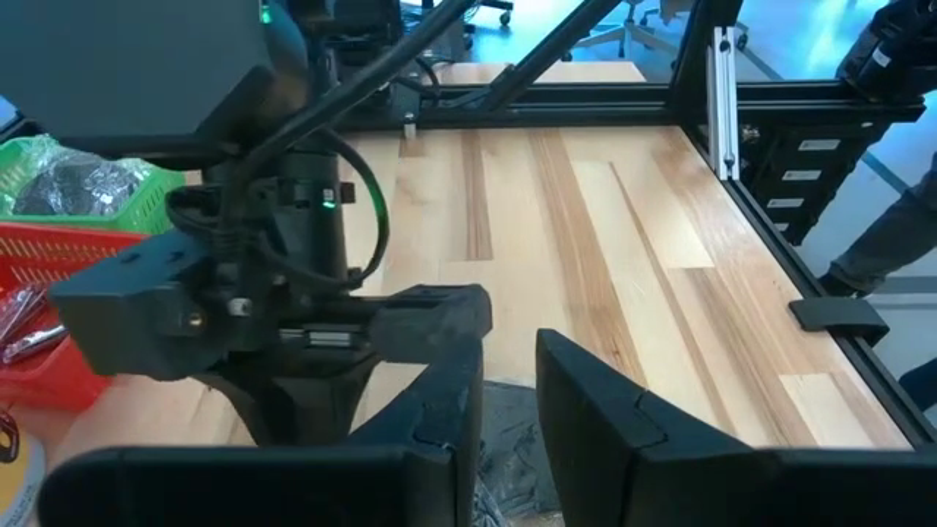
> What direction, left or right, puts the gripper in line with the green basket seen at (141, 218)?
left
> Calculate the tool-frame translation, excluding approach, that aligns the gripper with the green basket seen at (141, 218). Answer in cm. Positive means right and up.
-26.2, -3.1
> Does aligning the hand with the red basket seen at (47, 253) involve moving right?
nope
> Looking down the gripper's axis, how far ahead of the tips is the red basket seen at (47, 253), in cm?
22.2
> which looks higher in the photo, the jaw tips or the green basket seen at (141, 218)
the green basket seen at (141, 218)
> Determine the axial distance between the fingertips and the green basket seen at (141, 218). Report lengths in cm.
25.1
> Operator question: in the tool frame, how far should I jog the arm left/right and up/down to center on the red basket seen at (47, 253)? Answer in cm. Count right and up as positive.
-31.5, -4.9
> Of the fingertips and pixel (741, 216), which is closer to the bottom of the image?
the fingertips
